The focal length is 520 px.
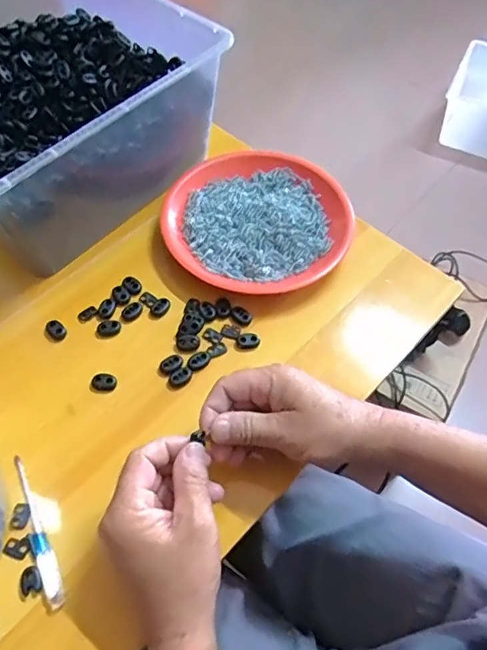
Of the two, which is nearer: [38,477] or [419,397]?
[38,477]

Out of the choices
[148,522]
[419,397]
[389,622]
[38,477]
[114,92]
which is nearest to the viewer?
[148,522]

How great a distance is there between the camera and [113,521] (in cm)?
33.3

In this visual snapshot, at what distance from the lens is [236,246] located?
20.78 inches

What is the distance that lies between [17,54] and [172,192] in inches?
9.51

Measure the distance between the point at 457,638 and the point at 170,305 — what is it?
1.204ft

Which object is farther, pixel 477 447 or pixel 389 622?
pixel 389 622

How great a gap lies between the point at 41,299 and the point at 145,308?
10.3 centimetres

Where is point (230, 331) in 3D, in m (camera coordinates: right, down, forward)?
(-0.012, 0.006, 0.491)

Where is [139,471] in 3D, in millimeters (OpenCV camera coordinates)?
(-70, 99, 350)

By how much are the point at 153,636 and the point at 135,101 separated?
413 mm

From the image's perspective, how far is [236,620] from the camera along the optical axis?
0.45 m

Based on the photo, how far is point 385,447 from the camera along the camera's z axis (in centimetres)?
36.6

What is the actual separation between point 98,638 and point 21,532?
0.10 m

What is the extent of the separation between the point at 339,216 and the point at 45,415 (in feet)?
1.12

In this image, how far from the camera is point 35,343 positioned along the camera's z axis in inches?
18.94

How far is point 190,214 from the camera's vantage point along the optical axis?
1.799 feet

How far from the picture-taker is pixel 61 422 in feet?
1.46

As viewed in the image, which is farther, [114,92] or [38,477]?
[114,92]

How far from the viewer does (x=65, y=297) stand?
51.2 cm

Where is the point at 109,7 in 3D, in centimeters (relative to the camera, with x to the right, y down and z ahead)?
(-15.3, -36.3, 60.2)

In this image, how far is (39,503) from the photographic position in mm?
409

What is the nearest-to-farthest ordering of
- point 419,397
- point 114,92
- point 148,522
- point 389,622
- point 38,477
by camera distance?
point 148,522
point 38,477
point 389,622
point 114,92
point 419,397
